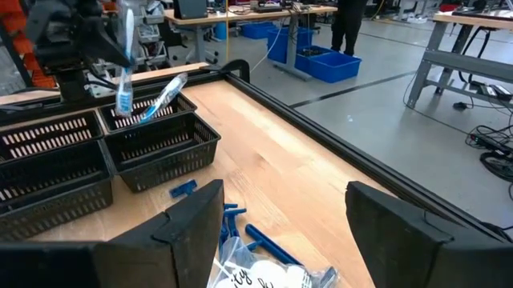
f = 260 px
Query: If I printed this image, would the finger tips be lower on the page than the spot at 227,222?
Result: No.
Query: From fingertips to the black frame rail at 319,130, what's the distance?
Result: About 399 millimeters.
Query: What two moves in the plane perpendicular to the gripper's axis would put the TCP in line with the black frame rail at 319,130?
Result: 105 millimeters right, 90 millimeters down.
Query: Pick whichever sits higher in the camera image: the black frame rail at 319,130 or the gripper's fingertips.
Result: The black frame rail at 319,130.
